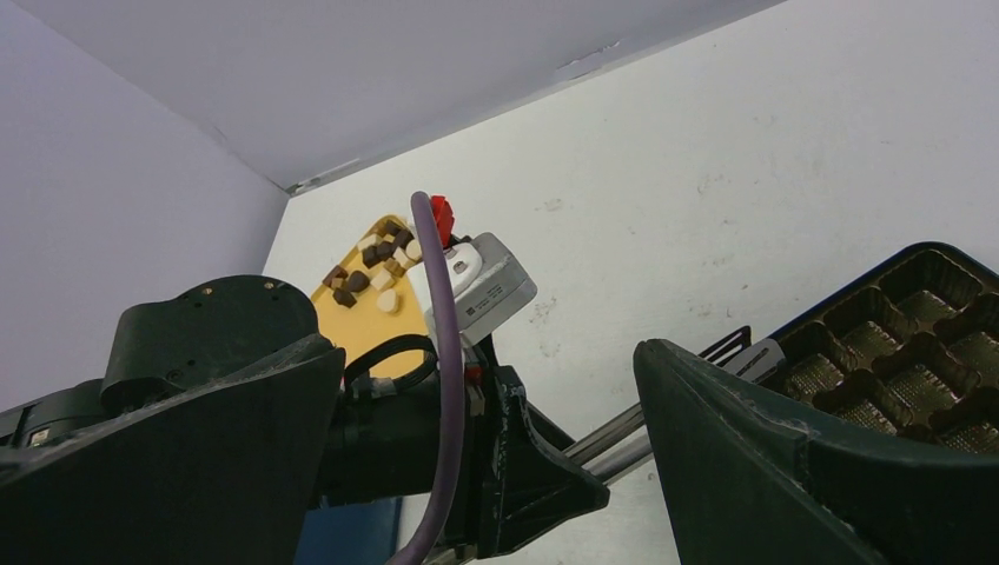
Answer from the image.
how far is the hand from the compartmented box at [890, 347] at the finger tips
(A) 35.8cm
(B) 66.7cm
(C) 19.2cm
(D) 124.2cm
Answer: A
